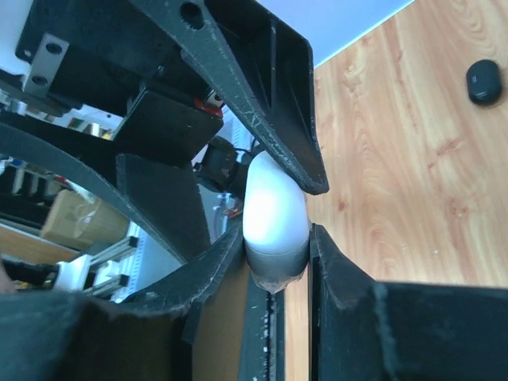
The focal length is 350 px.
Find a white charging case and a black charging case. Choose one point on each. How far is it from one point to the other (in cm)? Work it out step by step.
White charging case: pixel (276, 210), depth: about 12.0 cm
Black charging case: pixel (483, 81), depth: about 42.6 cm
Offset across the image: about 28.6 cm
Depth offset = 42.6 - 12.0 = 30.6 cm
Straight-line distance = sqrt(offset across the image^2 + depth offset^2) = sqrt(28.6^2 + 30.6^2) = 41.9 cm
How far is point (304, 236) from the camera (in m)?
0.122
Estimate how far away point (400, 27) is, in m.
0.604
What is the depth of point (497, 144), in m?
0.406
